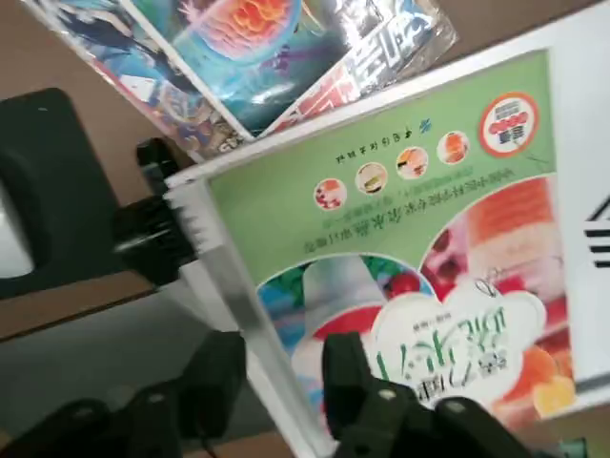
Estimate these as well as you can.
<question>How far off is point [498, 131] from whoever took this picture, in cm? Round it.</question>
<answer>18cm.</answer>
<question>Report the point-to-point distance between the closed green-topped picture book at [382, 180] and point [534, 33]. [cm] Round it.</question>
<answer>10cm.</answer>
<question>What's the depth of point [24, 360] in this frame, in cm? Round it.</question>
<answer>38cm.</answer>
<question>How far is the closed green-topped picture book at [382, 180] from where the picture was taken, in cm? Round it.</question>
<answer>18cm.</answer>
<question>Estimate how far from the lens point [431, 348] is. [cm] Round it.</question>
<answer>23cm.</answer>
